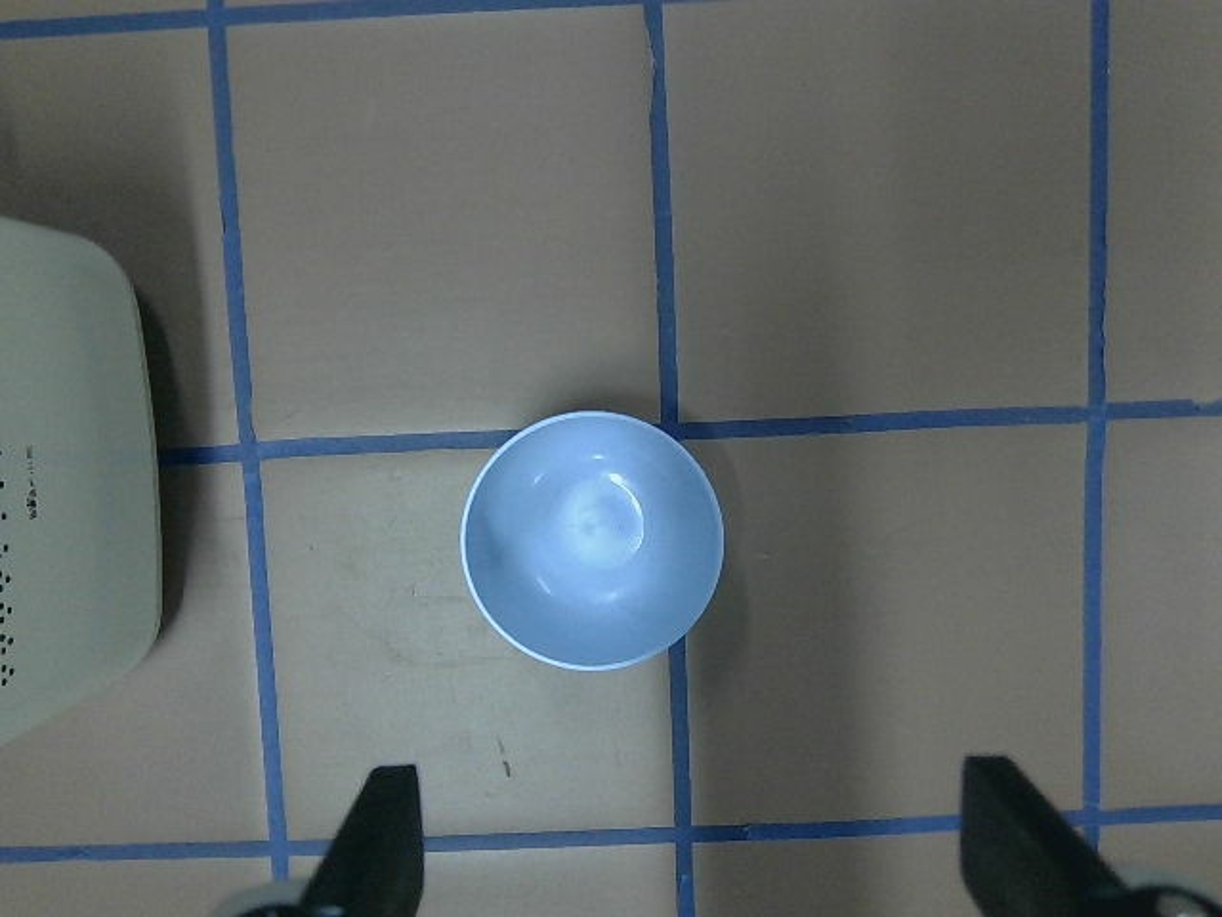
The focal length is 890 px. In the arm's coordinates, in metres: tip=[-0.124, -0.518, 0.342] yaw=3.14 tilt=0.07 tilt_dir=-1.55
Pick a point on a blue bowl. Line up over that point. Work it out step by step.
Blue bowl: at (592, 520)
Spot straight below the gripper: (644, 537)
Gap right in the picture ≈ -0.029 m
Gap up in the picture ≈ 0.010 m
Picture right, in the arm's axes = (cos(yaw), sin(yaw)) = (cos(3.14), sin(3.14)) = (-1.000, 0.002)
Picture up, in the arm's axes = (-sin(yaw), cos(yaw)) = (-0.002, -1.000)
Move = gap right × picture right + gap up × picture up = -0.029 × (-1.000, 0.002) + 0.010 × (-0.002, -1.000) = (0.029, -0.010) m
Goal = tip + move = (-0.124, -0.518) + (0.029, -0.010) = (-0.095, -0.528) m
Length of the move = √(0.029² + (-0.010)²) = 0.031 m
Already lined up (within 0.02 m)? 0.031 ≥ 0.02, so no
